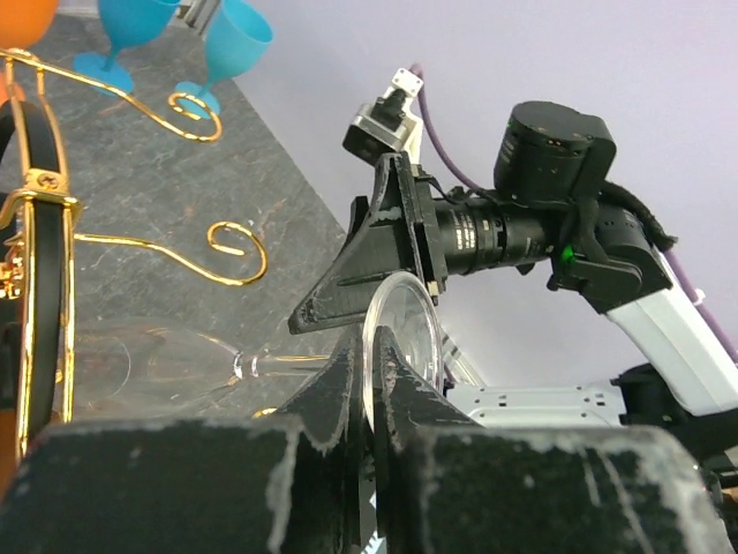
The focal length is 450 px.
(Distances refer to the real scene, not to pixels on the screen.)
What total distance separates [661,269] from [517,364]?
1.791 ft

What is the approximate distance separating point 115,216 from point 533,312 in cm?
65.5

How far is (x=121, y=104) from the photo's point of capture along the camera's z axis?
0.619 meters

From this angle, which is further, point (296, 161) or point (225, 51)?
point (296, 161)

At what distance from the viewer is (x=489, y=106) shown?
0.687m

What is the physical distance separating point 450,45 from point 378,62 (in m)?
0.124

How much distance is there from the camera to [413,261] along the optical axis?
0.918 feet

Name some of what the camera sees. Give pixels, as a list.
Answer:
- wine glass [404,335]

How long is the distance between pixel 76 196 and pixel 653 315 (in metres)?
0.601

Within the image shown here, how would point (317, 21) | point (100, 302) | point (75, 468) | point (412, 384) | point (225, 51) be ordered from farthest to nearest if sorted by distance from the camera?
1. point (317, 21)
2. point (225, 51)
3. point (100, 302)
4. point (412, 384)
5. point (75, 468)

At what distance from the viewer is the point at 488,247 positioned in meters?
0.319

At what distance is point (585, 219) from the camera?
0.317 metres

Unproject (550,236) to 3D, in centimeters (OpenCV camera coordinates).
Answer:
(13.0, -3.0, 33.6)

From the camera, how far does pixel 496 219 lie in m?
0.321

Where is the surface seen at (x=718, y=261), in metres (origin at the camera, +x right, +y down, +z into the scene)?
(0.480, -0.021, 0.622)

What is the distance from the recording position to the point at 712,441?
1.362 feet

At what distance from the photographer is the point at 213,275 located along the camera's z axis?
1.865ft

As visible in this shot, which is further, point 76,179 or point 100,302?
point 76,179
